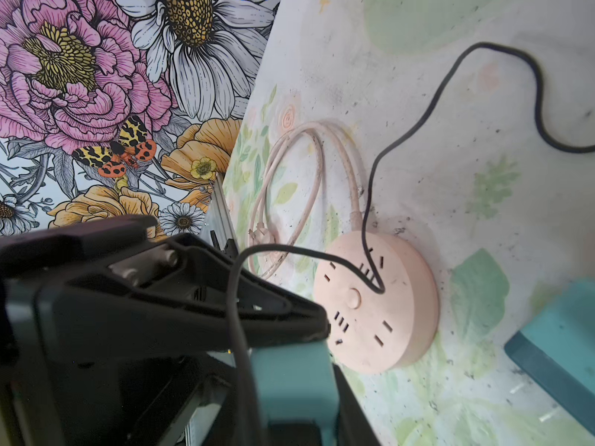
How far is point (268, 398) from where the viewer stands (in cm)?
6.7

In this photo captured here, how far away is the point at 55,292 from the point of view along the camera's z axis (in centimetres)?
6.3

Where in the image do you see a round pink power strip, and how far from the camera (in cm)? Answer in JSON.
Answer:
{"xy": [376, 305], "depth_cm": 17.9}

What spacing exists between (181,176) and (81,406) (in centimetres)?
58.9

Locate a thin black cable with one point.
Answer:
[443, 87]

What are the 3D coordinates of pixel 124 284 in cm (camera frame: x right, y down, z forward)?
(-5.3, 1.8, 7.4)

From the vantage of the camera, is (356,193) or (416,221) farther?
(356,193)

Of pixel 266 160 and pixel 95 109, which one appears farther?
pixel 95 109

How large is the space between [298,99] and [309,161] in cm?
9.6

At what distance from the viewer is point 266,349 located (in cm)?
8.0

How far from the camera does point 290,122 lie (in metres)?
0.362

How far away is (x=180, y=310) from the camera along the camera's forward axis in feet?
0.244

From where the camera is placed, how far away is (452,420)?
0.516ft

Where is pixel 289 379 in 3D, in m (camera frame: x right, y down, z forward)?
(-0.002, 0.042, 0.070)

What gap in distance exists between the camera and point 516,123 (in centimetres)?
15.0

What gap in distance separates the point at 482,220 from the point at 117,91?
1.913 ft

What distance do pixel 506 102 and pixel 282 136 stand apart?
9.84 inches

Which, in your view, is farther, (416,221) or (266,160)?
(266,160)

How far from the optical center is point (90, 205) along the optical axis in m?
0.560
